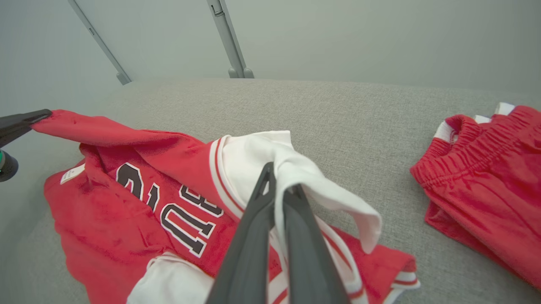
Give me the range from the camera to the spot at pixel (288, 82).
approximately 0.346 metres
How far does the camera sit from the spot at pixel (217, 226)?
approximately 0.176 metres
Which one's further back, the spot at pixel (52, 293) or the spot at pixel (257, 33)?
the spot at pixel (257, 33)
